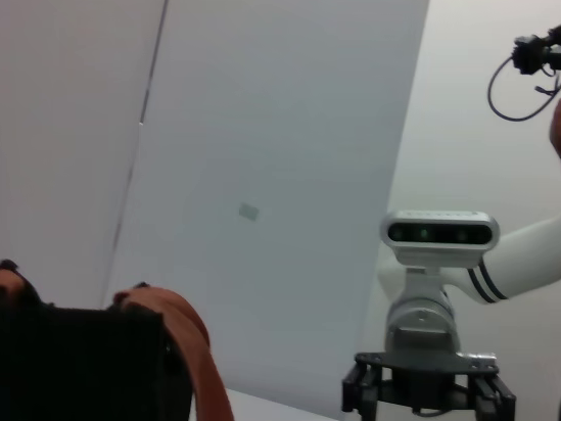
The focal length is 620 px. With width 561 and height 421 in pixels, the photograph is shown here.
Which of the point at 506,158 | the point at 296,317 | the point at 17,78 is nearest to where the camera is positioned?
the point at 17,78

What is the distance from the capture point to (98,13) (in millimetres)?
824

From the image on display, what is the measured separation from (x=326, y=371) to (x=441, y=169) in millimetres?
1216

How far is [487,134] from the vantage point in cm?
197.5

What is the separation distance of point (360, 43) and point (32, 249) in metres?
0.548

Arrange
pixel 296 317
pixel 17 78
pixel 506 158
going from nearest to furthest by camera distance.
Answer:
pixel 17 78 < pixel 296 317 < pixel 506 158

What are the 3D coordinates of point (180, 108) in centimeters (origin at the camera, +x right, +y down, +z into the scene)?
(-15.7, -16.0, 97.5)

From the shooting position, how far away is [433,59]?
2014 millimetres

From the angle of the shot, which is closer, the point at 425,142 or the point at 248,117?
the point at 248,117

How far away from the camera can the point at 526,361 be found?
1.881 metres

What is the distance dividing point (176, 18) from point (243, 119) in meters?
0.199

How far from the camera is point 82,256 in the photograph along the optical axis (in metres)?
0.894

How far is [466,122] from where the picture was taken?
6.516 ft

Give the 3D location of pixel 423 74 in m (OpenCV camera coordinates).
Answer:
(0.458, -0.438, 2.018)

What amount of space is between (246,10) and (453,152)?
46.49 inches

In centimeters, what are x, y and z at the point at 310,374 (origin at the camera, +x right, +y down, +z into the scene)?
(4.3, 24.0, 91.3)

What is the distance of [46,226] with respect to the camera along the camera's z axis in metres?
0.795

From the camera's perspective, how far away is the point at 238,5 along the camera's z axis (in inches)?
38.37

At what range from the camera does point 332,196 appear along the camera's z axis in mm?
927

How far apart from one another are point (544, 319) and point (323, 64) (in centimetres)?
130.2

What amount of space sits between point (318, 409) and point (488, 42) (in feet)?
4.849

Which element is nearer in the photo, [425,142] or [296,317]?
[296,317]

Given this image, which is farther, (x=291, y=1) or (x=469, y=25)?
(x=469, y=25)
